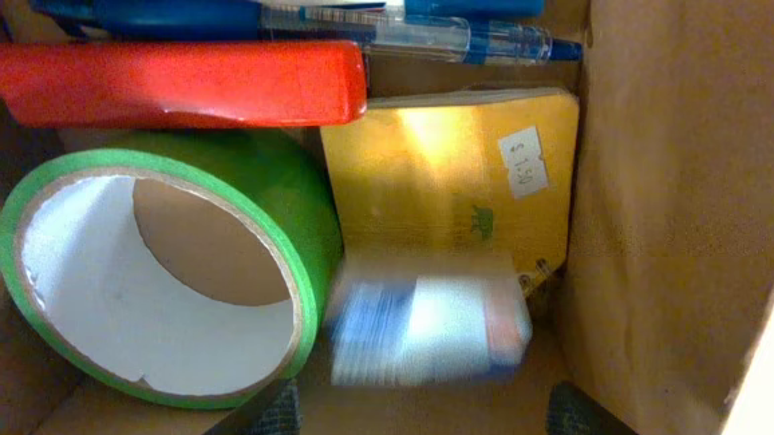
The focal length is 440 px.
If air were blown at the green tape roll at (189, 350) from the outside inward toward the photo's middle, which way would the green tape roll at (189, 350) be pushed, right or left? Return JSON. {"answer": "right"}
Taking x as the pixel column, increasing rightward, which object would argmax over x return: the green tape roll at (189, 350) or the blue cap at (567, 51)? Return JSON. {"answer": "the blue cap"}
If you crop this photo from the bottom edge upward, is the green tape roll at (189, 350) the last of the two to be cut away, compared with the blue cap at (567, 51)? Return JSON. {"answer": "no"}
